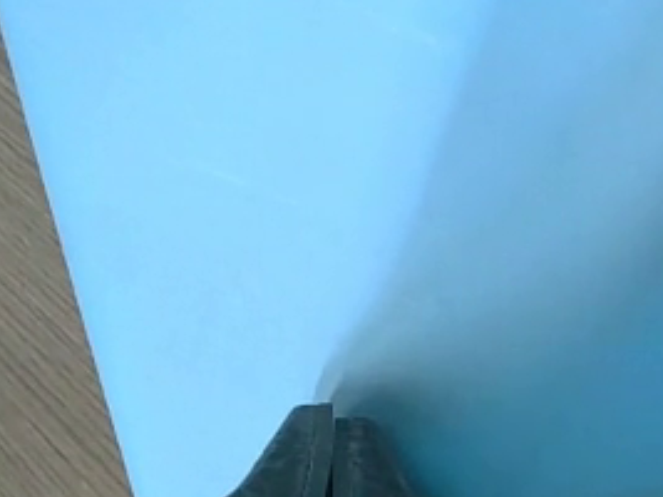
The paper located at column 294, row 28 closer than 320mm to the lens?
yes
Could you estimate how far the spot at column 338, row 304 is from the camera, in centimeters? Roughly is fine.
14cm
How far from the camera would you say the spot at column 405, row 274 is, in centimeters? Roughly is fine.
13cm
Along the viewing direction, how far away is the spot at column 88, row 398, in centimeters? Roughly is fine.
20cm
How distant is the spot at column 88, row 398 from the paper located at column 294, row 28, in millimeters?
97mm
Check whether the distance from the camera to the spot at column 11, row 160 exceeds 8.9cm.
yes
